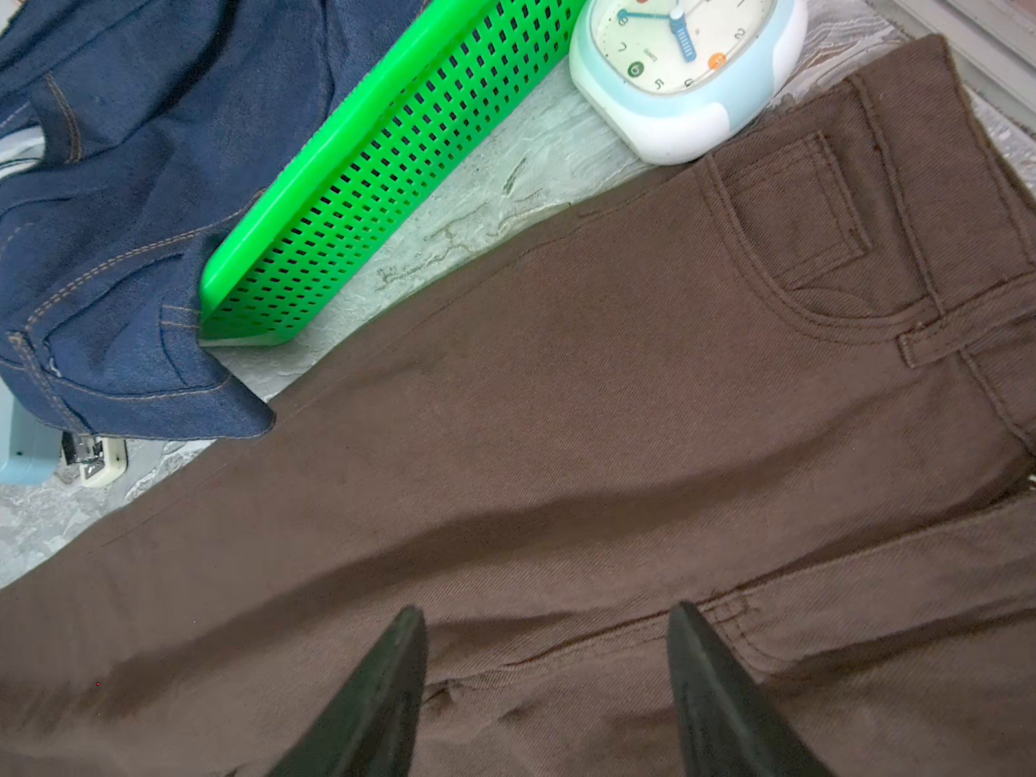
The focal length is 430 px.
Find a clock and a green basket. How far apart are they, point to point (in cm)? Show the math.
Clock: pixel (679, 68), depth ≈ 20.4 cm
Green basket: pixel (476, 52), depth ≈ 20.3 cm
Difference across the image ≈ 9.5 cm
Depth difference = 20.4 - 20.3 = 0.1 cm
Distance = √(difference across the image² + depth difference²) = √(9.5² + 0.1²) = 9.5 cm
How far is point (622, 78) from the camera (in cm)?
20.4
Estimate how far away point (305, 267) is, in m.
0.246
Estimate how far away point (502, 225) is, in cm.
26.1
